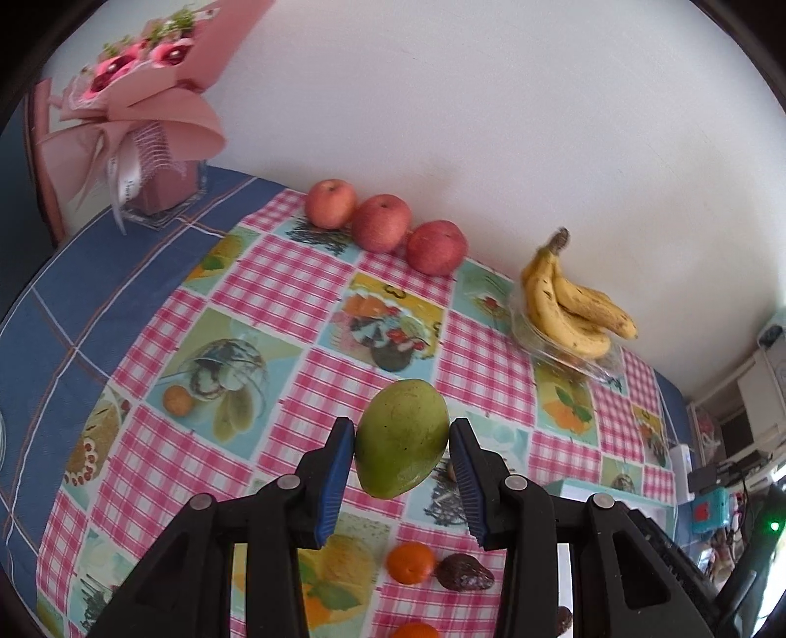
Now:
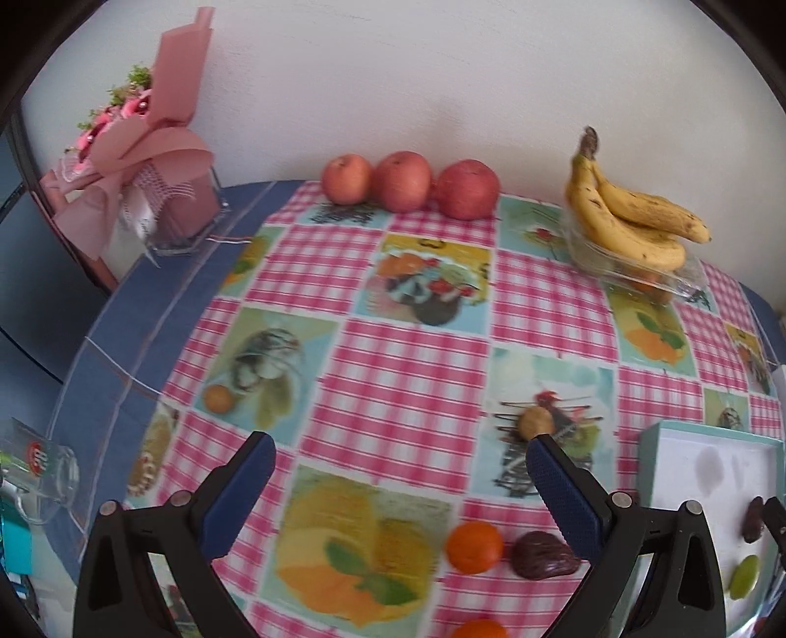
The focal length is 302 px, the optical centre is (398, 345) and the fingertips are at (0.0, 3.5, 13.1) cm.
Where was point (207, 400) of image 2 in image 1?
[166, 399]
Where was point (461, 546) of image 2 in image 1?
[403, 560]
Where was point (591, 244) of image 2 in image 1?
[532, 326]
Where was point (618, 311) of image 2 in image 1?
[541, 384]
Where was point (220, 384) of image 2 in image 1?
[178, 384]
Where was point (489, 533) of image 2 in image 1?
[425, 551]
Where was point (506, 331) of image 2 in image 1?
[446, 387]
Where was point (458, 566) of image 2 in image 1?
[396, 577]
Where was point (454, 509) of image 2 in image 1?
[391, 530]
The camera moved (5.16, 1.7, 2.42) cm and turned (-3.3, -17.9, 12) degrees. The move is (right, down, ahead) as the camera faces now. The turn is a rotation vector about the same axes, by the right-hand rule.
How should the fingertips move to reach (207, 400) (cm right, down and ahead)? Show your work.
Same point in image 1: (166, 399)
Lens distortion: too large to triangulate
Depth by eye: about 21.0 cm
Right of the camera: about -15.7 cm
Down from the camera: about 4.5 cm
From the fingertips = (right, down, depth) - fingertips = (-15.7, 4.5, 21.0) - (0.0, 3.5, 13.1) = (-15.7, 1.0, 7.9) cm
Would the fingertips close on that exact spot? no
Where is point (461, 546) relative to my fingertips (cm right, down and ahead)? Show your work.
Same point in image 1: (403, 560)
Lens distortion: noticeable, but triangulation still works here
Without the rotation = (403, 560) rotated by (3.3, 17.9, -12) degrees = (544, 534)
Shift in x = 544 - 461 = 83 px
Pixels from centre = 544 - 398 = 146 px
Depth = (focal length * move right - pixels from centre * move ahead) / shift = (302 * 5.16 - 146 * 2.42) / 83 = (1558.32 - 353.32) / 83 = 1205 / 83 = 14.5 cm
Right of the camera: about 3.7 cm
Down from the camera: about 11.7 cm
From the fingertips = (right, down, depth) - fingertips = (3.7, 11.7, 14.5) - (0.0, 3.5, 13.1) = (3.7, 8.2, 1.4) cm
Would the fingertips close on that exact spot? no
